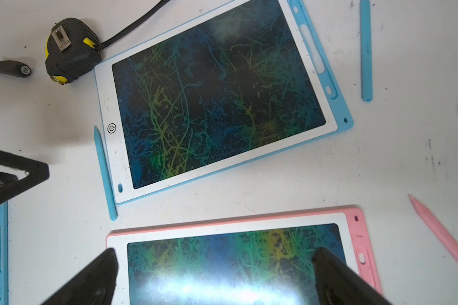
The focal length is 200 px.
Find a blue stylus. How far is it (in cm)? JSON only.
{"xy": [108, 190], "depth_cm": 24.9}
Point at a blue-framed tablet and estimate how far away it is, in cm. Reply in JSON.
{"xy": [223, 92], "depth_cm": 23.5}
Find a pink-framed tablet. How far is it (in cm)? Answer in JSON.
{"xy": [223, 272], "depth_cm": 20.5}
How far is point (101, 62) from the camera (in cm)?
28.2
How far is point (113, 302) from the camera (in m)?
0.226
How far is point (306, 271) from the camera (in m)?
0.190
